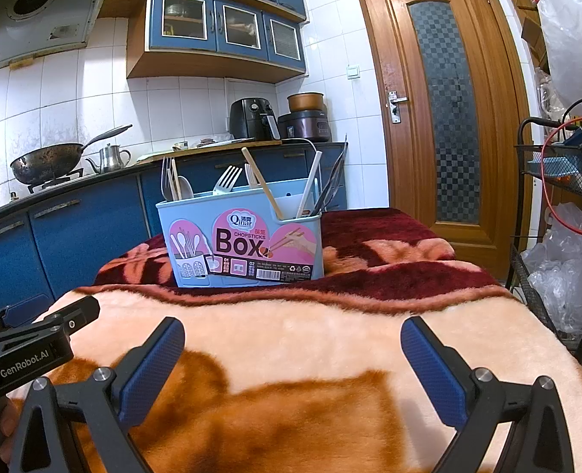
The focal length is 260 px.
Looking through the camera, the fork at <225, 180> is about 32.9 centimetres away.
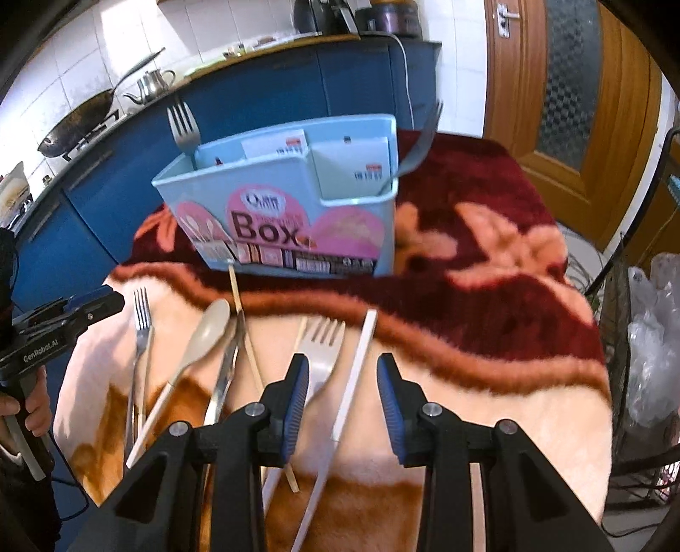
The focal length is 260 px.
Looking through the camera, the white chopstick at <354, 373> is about 15.4 centimetres away.
